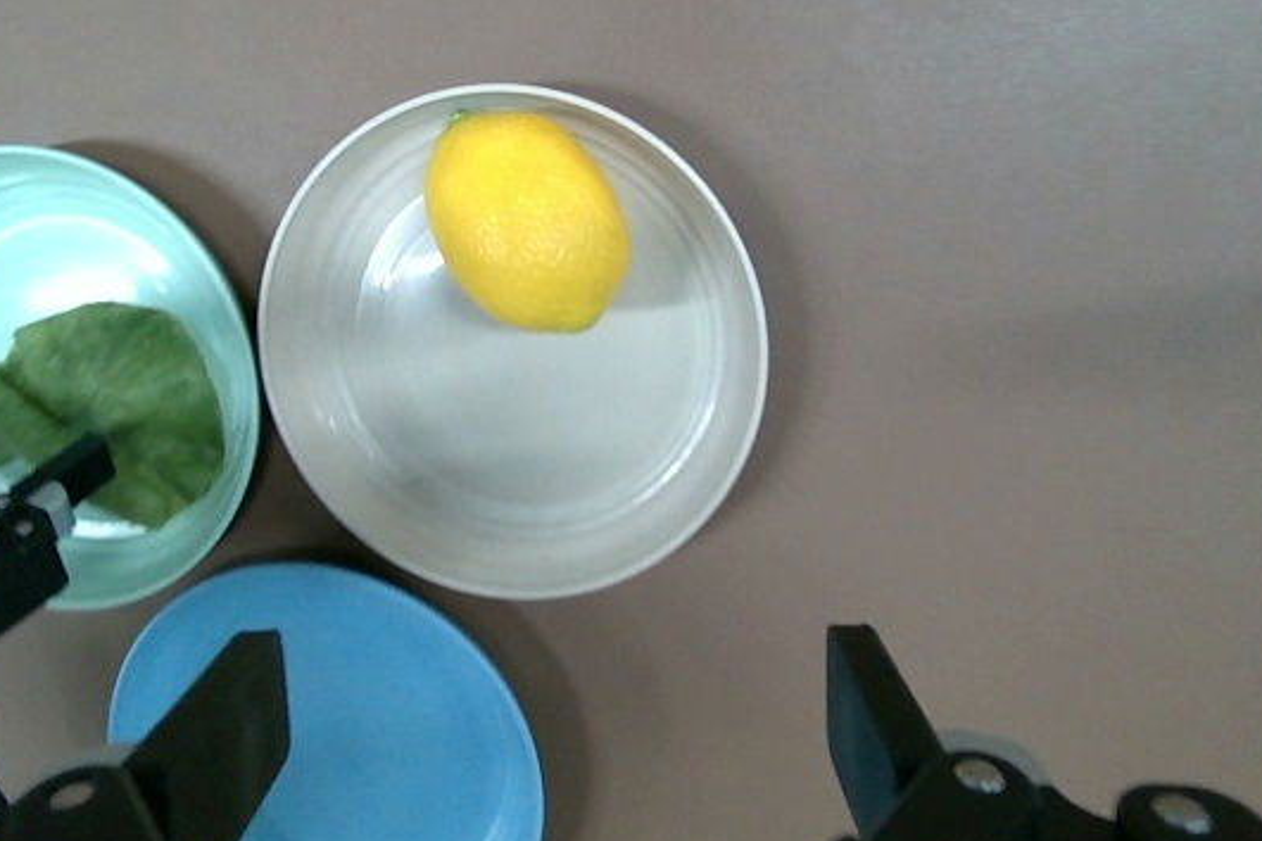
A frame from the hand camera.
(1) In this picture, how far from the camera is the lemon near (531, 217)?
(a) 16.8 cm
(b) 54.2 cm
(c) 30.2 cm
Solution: c
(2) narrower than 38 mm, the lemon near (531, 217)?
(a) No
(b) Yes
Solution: a
